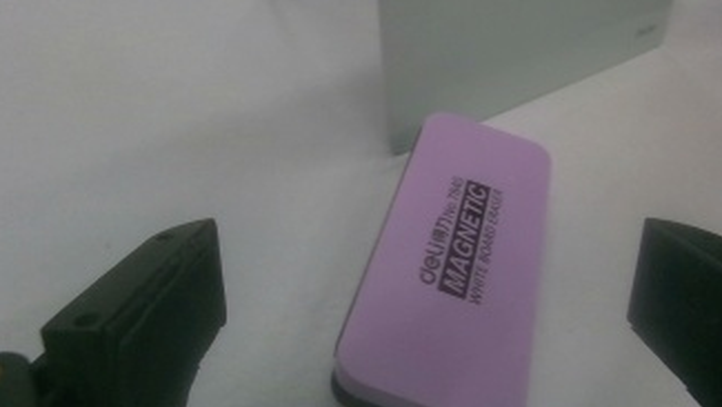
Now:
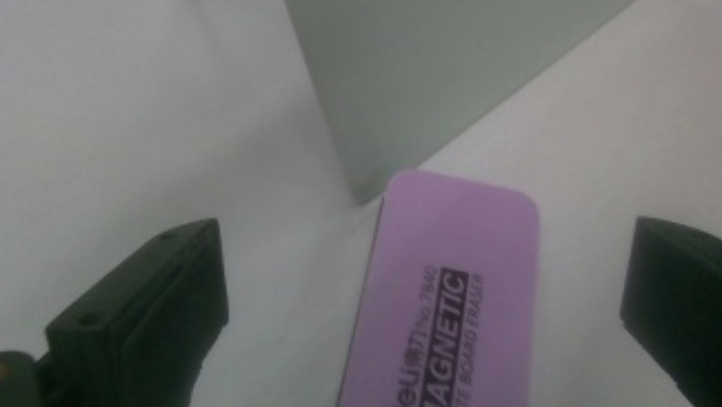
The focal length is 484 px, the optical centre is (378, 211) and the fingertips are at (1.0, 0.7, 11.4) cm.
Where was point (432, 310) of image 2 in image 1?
[457, 207]
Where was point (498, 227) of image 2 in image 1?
[518, 162]
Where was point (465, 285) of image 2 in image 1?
[487, 195]
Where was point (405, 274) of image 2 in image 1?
[435, 179]
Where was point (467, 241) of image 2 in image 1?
[490, 166]
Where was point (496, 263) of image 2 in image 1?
[515, 185]
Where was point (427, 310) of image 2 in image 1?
[453, 205]
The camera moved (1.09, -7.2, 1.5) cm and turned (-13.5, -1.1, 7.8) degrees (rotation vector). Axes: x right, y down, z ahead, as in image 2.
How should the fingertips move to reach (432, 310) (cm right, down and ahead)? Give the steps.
Same point in image 1: (457, 207)
Lens distortion: small
Corrected for the turn = (457, 207) rotated by (13.5, 1.1, -7.8) degrees = (460, 79)
Disparity in y = 79 − 310 = -231 px
Pixels from centre = 79 − 211 = -132 px
Depth = (focal length × move down − pixels from centre × move ahead) ÷ disparity = (484 × (-7.2) − (-132) × 1.5) ÷ (-231) = (-3484.8 − (-198)) ÷ (-231) = -3286.8 ÷ (-231) = 14.2 cm
Right of the camera = (x − centre x) × depth ÷ focal length = (432 − 378) × 14.2 ÷ 484 = 1.6 cm
Down from the camera = (y − centre y) × depth ÷ focal length = (310 − 211) × 14.2 ÷ 484 = 2.9 cm
From the fingertips = (right, down, depth) − fingertips = (1.6, 2.9, 14.2) − (1.0, 0.7, 11.4) = (0.6, 2.2, 2.8) cm
If I closed now, would that point be between the fingertips? no
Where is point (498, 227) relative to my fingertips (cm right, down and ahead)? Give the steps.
Same point in image 1: (518, 162)
Lens distortion: small
Corrected for the turn = (518, 162) rotated by (13.5, 1.1, -7.8) degrees = (520, 20)
Disparity in y = 20 − 227 = -207 px
Pixels from centre = 20 − 211 = -191 px
Depth = (focal length × move down − pixels from centre × move ahead) ÷ disparity = (484 × (-7.2) − (-191) × 1.5) ÷ (-207) = (-3484.8 − (-286.5)) ÷ (-207) = -3198.3 ÷ (-207) = 15.5 cm
Right of the camera = (x − centre x) × depth ÷ focal length = (498 − 378) × 15.5 ÷ 484 = 3.8 cm
Down from the camera = (y − centre y) × depth ÷ focal length = (227 − 211) × 15.5 ÷ 484 = 0.5 cm
From the fingertips = (right, down, depth) − fingertips = (3.8, 0.5, 15.5) − (1.0, 0.7, 11.4) = (2.8, -0.2, 4.1) cm
If I closed now, would that point be between the fingertips? no
